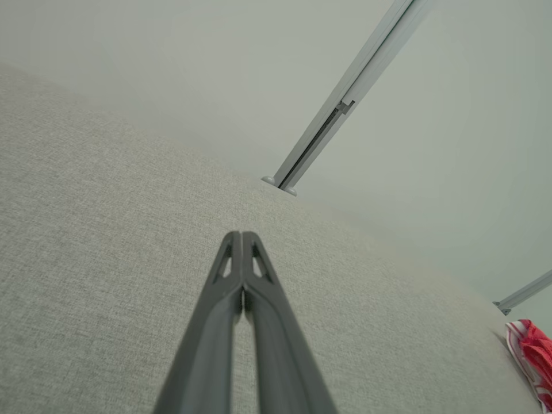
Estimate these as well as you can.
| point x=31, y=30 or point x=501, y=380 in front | point x=501, y=380 |
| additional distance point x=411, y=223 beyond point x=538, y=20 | 28.2 cm |
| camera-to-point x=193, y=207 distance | 26.6 cm |
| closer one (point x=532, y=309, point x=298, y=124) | point x=298, y=124 |
